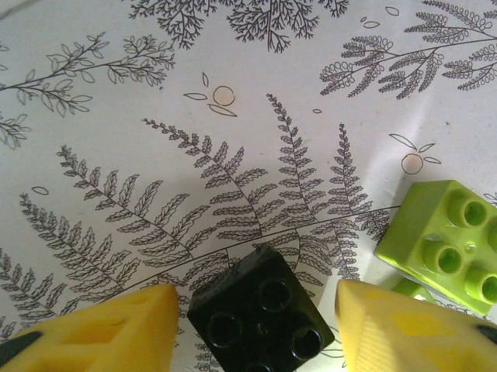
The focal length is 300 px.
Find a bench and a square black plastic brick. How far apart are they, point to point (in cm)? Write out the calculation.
Bench: pixel (234, 46), depth ≈ 10.6 cm
Square black plastic brick: pixel (260, 322), depth ≈ 8.4 cm
Gap across the image ≈ 8.7 cm
Depth gap = 10.6 - 8.4 = 2.2 cm
Straight-line distance = √(gap across the image² + depth gap²) = √(8.7² + 2.2²) = 9.0 cm
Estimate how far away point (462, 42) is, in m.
0.115
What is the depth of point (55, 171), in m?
0.098
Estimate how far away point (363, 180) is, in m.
0.110
